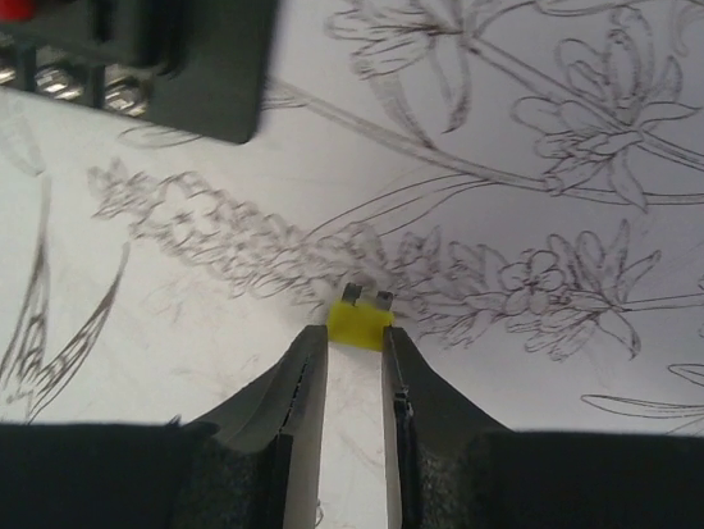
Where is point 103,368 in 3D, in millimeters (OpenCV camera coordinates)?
(-80, 33, 160)

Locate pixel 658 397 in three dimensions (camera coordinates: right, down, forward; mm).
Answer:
(105, 46, 168)

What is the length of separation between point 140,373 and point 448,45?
0.133 metres

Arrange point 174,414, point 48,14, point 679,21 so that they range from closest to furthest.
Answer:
point 48,14, point 679,21, point 174,414

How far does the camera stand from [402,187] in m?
0.136

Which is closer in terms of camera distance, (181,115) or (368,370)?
(181,115)

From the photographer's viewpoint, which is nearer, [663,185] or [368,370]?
[663,185]

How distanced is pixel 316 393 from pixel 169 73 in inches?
3.17

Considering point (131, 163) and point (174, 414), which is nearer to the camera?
point (131, 163)

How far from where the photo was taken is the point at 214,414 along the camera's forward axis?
0.082 meters

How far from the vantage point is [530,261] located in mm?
146

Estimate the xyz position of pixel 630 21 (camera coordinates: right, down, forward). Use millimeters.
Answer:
(67, -58, 119)

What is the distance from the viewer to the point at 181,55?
11.7 centimetres

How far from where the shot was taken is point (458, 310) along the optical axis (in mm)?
153

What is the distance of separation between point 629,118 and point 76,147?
14.3 cm

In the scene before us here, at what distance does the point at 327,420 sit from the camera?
0.171 metres

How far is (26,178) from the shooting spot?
0.134 metres

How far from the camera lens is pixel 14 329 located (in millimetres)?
154

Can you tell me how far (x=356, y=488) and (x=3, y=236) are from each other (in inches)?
5.59

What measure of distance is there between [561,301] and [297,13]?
4.29 inches

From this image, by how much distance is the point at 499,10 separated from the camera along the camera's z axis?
0.118m

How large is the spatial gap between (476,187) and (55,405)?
0.498ft

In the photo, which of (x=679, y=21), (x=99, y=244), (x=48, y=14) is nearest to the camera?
(x=48, y=14)
